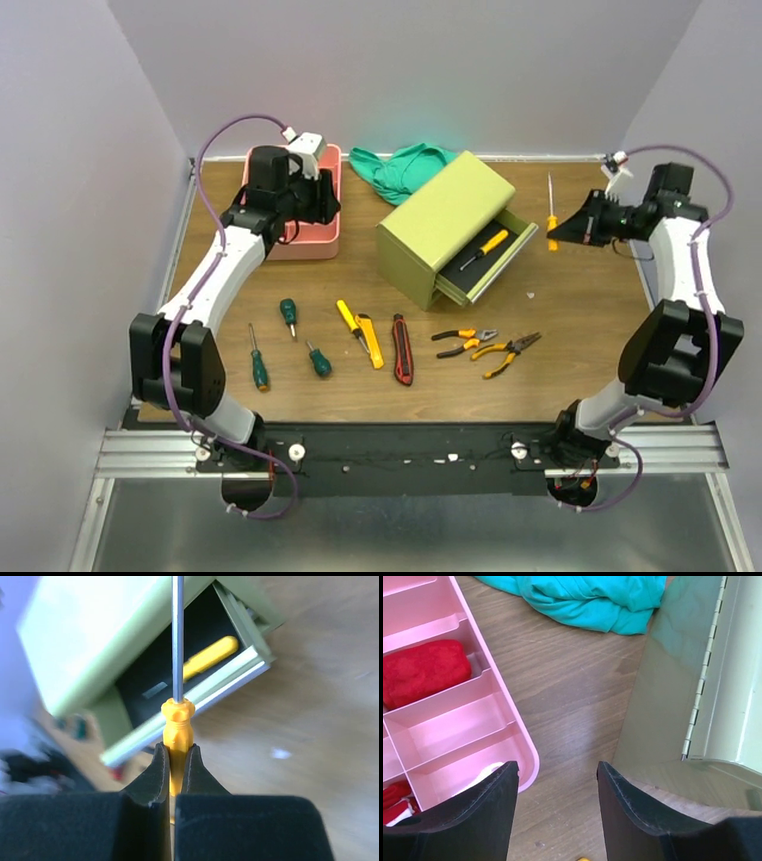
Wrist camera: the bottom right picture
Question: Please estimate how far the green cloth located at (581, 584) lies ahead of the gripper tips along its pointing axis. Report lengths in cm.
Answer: 29 cm

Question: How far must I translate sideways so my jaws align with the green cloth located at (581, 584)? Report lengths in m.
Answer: right 0.02 m

